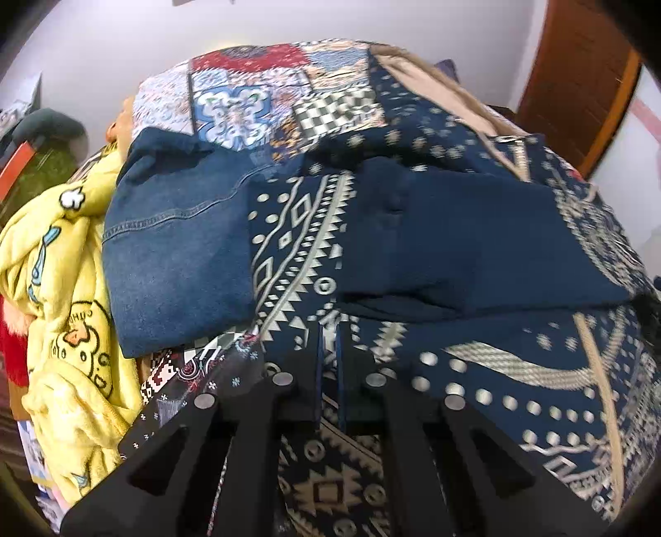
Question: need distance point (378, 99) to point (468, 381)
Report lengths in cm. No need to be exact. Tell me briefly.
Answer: Looks like 32 centimeters.

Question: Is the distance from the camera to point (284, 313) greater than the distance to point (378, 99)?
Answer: No

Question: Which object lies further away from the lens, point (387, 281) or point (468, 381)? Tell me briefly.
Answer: Farther: point (387, 281)

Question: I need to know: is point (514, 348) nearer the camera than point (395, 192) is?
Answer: Yes

